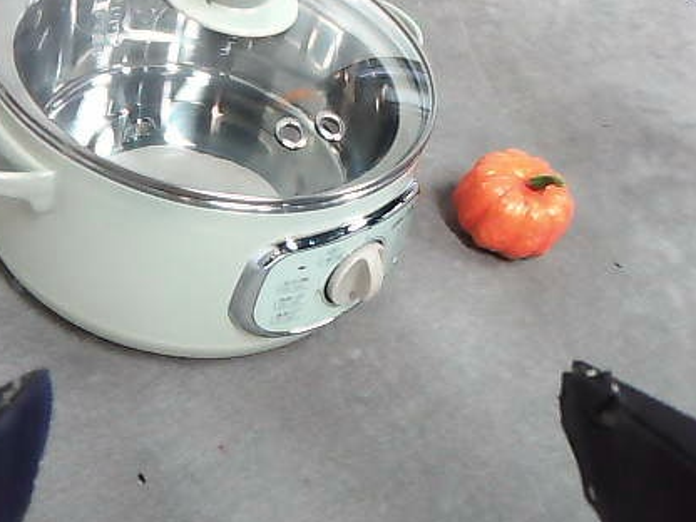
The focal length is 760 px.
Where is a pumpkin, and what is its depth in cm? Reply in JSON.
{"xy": [514, 201], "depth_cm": 52.0}
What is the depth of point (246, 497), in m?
0.381
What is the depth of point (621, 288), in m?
0.560
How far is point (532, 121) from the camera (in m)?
0.683
